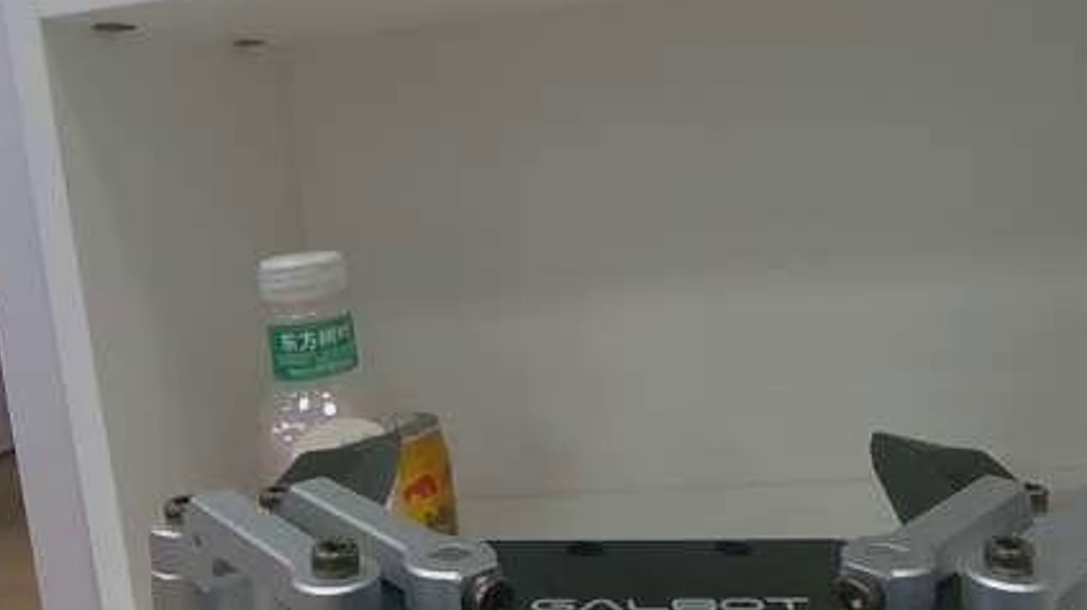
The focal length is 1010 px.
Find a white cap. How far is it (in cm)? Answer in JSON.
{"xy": [316, 272], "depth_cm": 47.6}
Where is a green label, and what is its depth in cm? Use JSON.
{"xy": [306, 349], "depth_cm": 47.4}
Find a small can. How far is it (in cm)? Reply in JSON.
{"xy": [424, 490], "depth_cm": 55.9}
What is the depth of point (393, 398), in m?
0.704
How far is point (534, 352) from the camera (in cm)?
68.6
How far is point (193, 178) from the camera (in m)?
0.574
